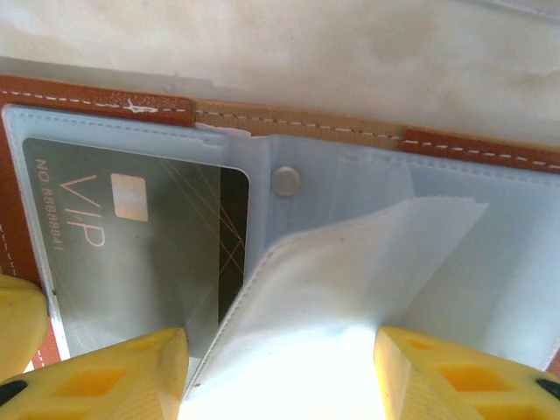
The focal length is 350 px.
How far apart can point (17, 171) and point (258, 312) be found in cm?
7.0

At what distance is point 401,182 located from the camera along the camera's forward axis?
0.077 meters

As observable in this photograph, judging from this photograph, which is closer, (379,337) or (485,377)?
(485,377)

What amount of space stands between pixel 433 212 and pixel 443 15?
40mm

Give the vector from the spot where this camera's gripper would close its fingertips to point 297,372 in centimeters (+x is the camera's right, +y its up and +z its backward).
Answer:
(0.4, -1.0, -0.6)

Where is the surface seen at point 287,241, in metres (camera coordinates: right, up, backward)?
(0.002, -0.006, -0.082)

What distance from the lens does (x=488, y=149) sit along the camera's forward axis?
0.073 meters

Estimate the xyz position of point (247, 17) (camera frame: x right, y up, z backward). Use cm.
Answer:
(-0.7, 3.9, -6.9)

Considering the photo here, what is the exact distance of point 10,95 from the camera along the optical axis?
0.077m

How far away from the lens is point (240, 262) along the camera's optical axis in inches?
3.37

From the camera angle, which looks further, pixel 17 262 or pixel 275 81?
pixel 17 262

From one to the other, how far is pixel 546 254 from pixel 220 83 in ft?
0.281

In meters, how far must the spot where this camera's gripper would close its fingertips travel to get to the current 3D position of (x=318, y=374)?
0.016

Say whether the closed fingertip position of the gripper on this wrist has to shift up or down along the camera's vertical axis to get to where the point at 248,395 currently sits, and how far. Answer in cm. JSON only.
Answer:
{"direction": "down", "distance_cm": 2.0}

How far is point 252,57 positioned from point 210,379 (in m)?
0.088

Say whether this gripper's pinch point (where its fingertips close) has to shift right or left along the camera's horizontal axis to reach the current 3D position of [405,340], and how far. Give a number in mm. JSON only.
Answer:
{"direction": "right", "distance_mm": 29}

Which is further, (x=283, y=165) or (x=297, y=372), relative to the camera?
(x=297, y=372)

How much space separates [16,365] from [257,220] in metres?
0.074

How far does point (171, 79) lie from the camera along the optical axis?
7.5 centimetres

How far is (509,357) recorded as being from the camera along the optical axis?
0.311 feet

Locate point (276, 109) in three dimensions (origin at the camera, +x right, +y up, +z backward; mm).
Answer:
(-1, 23, -75)

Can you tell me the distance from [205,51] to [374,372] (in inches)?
3.71

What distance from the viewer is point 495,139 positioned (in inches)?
2.87

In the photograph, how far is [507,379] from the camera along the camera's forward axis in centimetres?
6.4

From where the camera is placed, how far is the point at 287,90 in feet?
0.242
